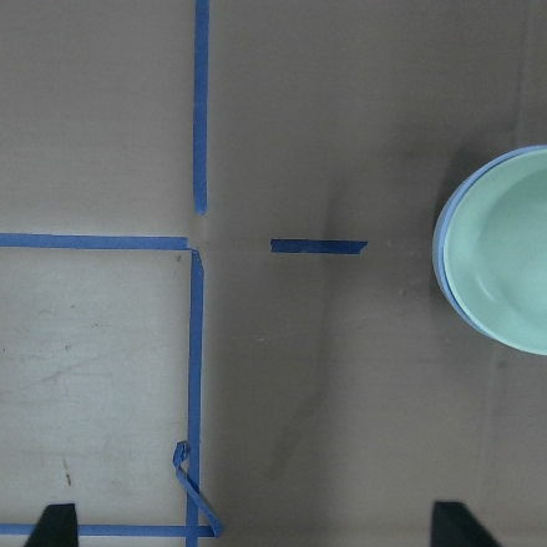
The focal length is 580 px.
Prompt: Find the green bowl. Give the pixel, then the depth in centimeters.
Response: (540, 262), 43.9 cm

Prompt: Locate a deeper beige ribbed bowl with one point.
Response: I'd need a view that shows the deeper beige ribbed bowl, and this one doesn't.

